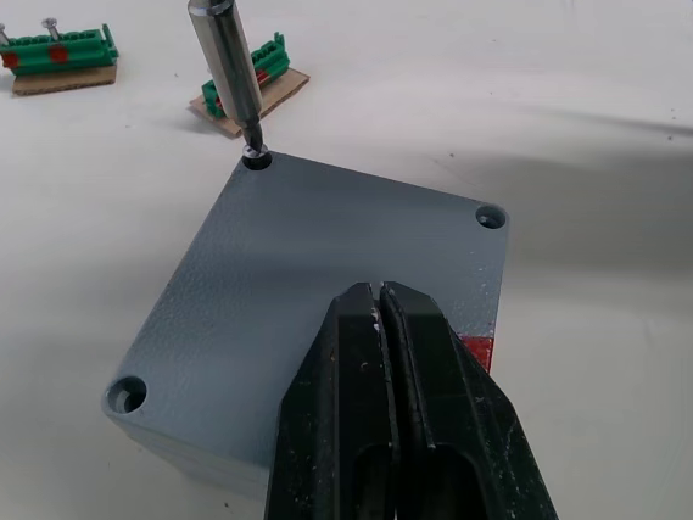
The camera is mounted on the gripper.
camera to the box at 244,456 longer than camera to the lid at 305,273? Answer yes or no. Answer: No.
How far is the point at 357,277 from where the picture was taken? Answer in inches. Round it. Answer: 4 in.
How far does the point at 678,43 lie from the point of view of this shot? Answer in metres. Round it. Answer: 0.28 m.
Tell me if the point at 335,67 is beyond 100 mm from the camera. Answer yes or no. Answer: Yes.
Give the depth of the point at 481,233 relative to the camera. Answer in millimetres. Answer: 118 mm.
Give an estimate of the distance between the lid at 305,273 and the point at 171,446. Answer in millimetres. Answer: 45 mm.
